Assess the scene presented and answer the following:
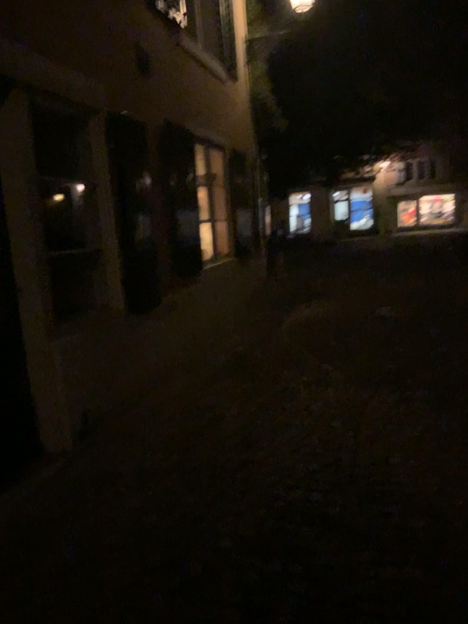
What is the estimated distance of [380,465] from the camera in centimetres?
303

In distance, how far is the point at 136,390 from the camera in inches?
165

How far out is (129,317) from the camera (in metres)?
4.11

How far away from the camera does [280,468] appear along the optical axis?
3.11 metres

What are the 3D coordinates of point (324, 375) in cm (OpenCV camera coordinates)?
(77, 59, 443)

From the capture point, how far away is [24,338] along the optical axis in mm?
3205

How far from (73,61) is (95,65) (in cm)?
26

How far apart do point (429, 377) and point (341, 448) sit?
4.20 feet

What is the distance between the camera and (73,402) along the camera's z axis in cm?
339

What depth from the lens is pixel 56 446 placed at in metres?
3.28

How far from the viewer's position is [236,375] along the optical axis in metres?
4.57

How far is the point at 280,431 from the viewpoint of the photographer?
3578 mm

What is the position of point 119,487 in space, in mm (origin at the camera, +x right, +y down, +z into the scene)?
(-639, 1026, 2947)

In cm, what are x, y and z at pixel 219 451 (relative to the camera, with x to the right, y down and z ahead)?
(-9, 93, 334)

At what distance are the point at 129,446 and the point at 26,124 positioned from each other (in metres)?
2.08
